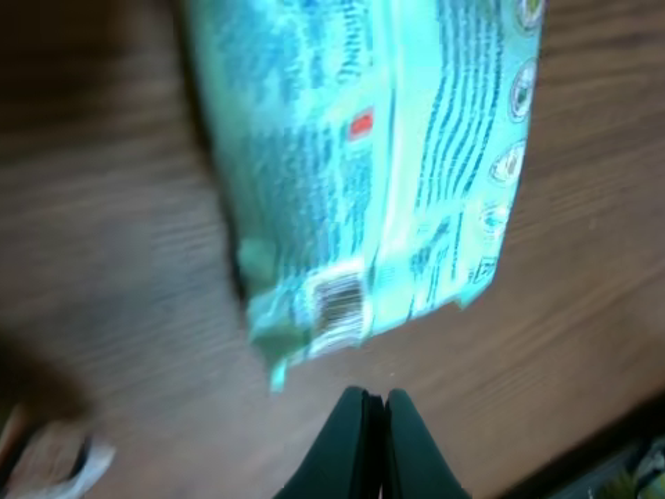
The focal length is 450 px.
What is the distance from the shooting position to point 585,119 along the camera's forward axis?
14.6 centimetres

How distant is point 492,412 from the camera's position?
0.799ft

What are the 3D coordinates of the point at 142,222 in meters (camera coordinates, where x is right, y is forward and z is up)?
(-0.043, 0.106, 0.006)

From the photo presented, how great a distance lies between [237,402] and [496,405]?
15.3cm

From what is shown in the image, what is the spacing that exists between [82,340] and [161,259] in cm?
2.9

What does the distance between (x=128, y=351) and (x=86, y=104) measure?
0.214 feet

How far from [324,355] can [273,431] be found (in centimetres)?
3.9

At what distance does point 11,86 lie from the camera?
8.4 centimetres

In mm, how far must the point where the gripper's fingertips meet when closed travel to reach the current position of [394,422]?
21

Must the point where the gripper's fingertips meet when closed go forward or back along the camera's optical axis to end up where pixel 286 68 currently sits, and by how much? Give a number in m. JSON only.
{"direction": "back", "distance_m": 0.017}

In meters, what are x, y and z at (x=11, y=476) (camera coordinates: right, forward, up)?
(-0.068, 0.101, -0.048)

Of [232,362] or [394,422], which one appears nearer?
[394,422]

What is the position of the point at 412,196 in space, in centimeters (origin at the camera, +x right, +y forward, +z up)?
(1.9, 10.3, 1.2)

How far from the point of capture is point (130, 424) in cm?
14.0

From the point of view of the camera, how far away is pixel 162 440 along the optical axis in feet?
0.488

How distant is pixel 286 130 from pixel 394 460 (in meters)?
0.058

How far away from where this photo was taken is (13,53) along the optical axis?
8.2cm

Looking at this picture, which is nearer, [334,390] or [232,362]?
[232,362]

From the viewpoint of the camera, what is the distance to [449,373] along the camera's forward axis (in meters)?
0.201

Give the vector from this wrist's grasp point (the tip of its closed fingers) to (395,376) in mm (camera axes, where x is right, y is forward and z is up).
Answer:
(18, 89, -18)

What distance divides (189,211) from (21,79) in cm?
3.9

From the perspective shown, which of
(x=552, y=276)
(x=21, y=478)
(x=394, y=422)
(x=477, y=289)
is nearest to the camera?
(x=394, y=422)

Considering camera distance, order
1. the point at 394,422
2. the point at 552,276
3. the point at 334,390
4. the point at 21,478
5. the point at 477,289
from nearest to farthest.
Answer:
the point at 394,422, the point at 21,478, the point at 477,289, the point at 334,390, the point at 552,276

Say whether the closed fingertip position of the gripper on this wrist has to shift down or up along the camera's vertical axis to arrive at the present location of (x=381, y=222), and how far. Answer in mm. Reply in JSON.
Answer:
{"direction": "up", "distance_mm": 40}

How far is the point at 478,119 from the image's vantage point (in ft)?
0.319

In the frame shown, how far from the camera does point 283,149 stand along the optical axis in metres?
0.086

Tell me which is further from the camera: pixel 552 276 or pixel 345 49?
pixel 552 276
